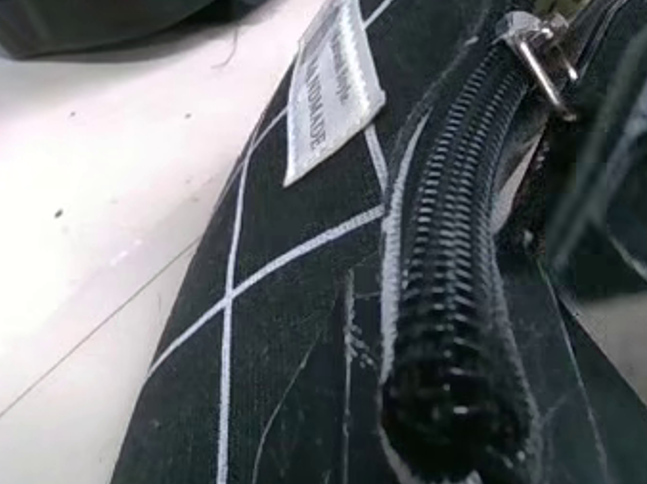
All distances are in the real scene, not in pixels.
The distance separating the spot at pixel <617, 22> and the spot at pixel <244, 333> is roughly 7 centimetres.
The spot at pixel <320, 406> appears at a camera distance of 7 centimetres.
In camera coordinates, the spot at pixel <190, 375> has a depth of 13 centimetres.
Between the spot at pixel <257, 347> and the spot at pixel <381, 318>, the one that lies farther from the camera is the spot at pixel <257, 347>.
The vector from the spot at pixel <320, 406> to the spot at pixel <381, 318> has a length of 1 centimetre.
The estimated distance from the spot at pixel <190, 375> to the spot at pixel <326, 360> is 6 centimetres.
